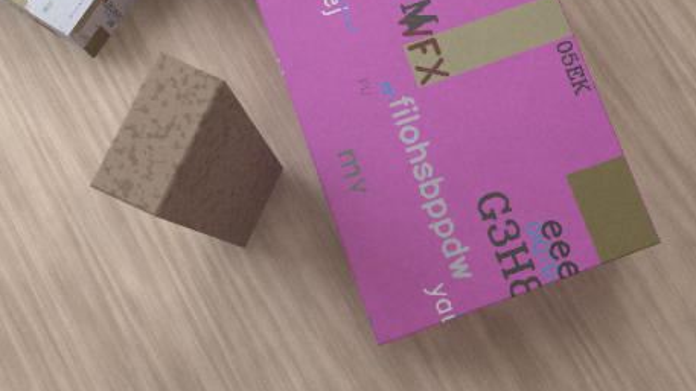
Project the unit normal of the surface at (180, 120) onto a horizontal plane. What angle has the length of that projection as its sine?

0 deg.

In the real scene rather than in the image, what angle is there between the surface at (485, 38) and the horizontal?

0 deg.

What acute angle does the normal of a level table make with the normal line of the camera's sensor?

7 deg.

